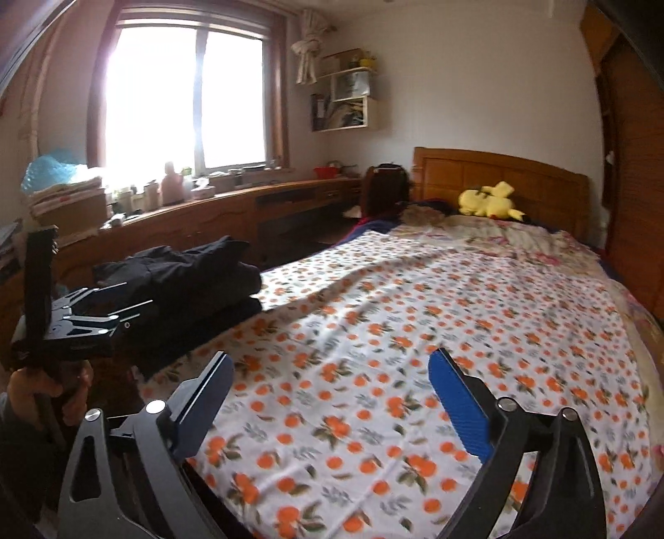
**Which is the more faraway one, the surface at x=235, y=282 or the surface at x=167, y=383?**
The surface at x=235, y=282.

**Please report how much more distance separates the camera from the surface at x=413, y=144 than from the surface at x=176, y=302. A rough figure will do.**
1.4 meters.

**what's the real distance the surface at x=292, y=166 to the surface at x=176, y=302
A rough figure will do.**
1.9 meters.

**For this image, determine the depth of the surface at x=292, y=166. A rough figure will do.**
2.0 meters.

